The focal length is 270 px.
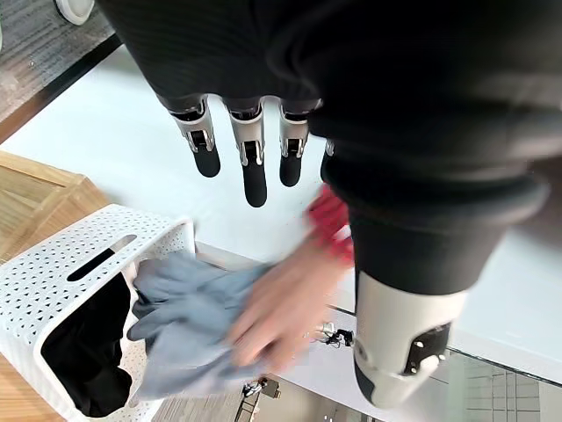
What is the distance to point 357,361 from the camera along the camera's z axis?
0.121m

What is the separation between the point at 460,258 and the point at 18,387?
1.620 ft

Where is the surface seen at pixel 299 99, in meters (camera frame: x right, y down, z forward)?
(0.004, -0.038, 0.082)

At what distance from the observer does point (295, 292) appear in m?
0.259

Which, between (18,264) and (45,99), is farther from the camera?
(45,99)

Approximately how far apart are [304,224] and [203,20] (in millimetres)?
346

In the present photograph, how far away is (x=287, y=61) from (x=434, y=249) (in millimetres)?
58

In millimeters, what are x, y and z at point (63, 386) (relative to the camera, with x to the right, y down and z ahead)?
(-217, 155, 265)

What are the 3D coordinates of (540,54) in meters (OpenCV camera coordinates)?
(0.040, -0.027, 0.042)

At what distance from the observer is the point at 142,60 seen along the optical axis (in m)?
0.074

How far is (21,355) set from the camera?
0.248m

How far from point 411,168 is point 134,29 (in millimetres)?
72

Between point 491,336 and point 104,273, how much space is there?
1.486 feet

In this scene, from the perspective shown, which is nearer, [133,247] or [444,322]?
[444,322]

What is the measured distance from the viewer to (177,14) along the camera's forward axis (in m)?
0.061

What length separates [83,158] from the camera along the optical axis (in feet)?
1.546

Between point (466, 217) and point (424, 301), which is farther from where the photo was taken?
point (424, 301)

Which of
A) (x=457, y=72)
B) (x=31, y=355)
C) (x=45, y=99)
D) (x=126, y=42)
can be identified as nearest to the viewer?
(x=457, y=72)

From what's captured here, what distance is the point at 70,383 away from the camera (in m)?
0.273

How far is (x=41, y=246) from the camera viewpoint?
0.308 m

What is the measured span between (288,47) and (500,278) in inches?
17.25

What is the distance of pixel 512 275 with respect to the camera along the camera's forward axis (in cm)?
37.2

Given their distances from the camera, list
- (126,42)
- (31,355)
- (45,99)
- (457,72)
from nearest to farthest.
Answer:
1. (457,72)
2. (126,42)
3. (31,355)
4. (45,99)
